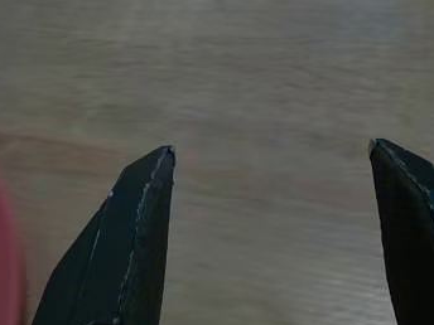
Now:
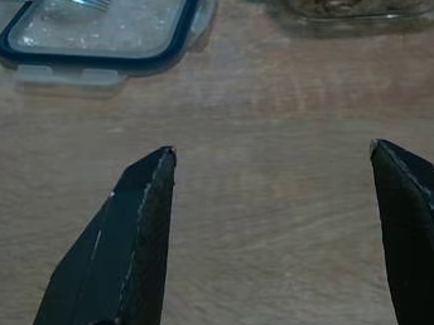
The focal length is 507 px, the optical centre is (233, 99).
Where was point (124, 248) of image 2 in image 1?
on the gripper
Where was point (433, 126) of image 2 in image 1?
out of view
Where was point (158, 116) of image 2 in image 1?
out of view
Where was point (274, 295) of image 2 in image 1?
out of view
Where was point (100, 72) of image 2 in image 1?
out of view
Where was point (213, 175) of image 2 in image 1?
out of view
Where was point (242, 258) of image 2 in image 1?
out of view
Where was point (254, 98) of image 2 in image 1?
out of view
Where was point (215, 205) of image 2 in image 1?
out of view
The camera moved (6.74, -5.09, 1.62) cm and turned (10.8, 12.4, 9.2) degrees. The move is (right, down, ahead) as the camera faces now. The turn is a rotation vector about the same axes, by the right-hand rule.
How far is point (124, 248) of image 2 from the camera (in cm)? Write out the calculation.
Match in image 1: it moves with the camera, so can't triangulate
Depth ≈ 7.4 cm
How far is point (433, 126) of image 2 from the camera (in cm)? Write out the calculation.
Match in image 1: out of view, so can't triangulate
Depth ≈ 31.9 cm
